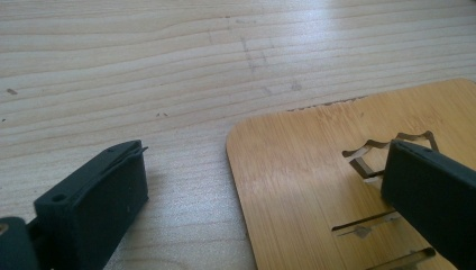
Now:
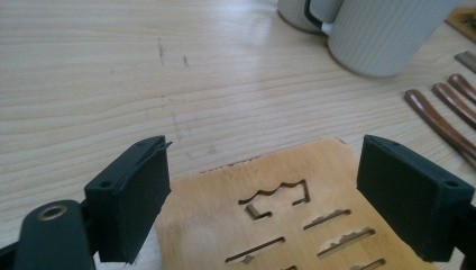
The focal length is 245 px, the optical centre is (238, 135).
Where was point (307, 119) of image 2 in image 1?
[418, 57]
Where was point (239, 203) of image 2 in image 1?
[344, 154]
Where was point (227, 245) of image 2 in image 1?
[332, 209]
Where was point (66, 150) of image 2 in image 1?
[114, 73]
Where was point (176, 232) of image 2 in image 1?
[262, 185]
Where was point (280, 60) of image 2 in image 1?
out of view
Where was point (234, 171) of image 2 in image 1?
[332, 112]
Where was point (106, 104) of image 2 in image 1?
[158, 21]
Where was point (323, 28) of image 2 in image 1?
out of view
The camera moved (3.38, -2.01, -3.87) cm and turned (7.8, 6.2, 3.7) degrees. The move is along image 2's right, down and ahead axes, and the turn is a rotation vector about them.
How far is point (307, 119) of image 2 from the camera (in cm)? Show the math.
Same point in image 1: (418, 57)
Lens distortion: small
With the camera's turn undone = (418, 57) rotated by (-7.8, -6.2, -3.7) degrees = (371, 87)
Parallax in x = 371 - 307 = 64 px
Pixels from centre = 371 - 238 = 133 px
Depth = (focal length * move right - pixels from centre * move ahead) / parallax = (245 * 3.38 - 133 * (-3.87)) / 64 = (828.1 - (-514.71)) / 64 = 1342.81 / 64 = 21.0 cm
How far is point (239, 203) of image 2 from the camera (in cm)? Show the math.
Same point in image 1: (344, 154)
Lens distortion: small
With the camera's turn undone = (344, 154) rotated by (-7.8, -6.2, -3.7) degrees = (317, 181)
Parallax in x = 317 - 239 = 78 px
Pixels from centre = 317 - 238 = 79 px
Depth = (focal length * move right - pixels from centre * move ahead) / parallax = (245 * 3.38 - 79 * (-3.87)) / 78 = (828.1 - (-305.73)) / 78 = 1133.83 / 78 = 14.5 cm
